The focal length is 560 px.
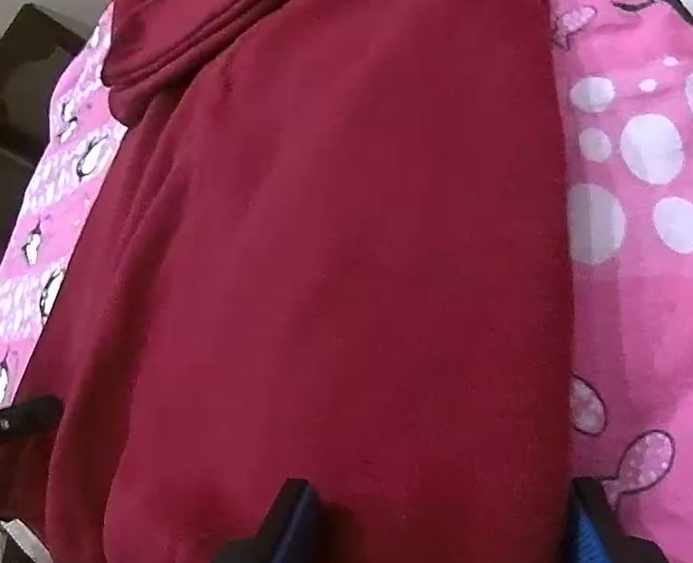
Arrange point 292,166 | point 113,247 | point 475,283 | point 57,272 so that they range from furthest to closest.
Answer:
point 57,272, point 113,247, point 292,166, point 475,283

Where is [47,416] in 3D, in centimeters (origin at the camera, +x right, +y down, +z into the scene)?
(-16.9, 6.8, 27.2)

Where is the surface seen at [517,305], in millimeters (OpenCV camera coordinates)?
(38, 5, 119)

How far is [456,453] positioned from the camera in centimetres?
11.3

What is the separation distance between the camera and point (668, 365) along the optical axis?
0.105 meters

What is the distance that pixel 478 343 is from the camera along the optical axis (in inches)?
4.76

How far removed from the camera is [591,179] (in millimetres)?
133

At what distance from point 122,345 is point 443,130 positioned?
169 mm

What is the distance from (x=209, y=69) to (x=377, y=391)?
0.815 ft

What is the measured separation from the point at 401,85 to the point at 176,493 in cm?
15.1

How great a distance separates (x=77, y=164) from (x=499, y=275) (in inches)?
19.55

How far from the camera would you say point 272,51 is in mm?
252

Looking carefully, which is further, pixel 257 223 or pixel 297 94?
pixel 297 94

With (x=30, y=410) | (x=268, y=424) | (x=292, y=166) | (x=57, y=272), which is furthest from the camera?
(x=57, y=272)

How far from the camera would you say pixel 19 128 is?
2.265 m

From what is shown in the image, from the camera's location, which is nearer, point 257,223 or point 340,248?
point 340,248

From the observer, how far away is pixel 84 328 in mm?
302

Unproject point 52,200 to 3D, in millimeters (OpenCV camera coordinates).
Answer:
(-305, -89, 515)

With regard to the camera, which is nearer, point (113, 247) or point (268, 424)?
point (268, 424)

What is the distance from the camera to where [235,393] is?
172mm

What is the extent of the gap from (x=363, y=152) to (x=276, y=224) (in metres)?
0.039

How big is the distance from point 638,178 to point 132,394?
8.20 inches

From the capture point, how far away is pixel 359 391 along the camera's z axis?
0.444 ft
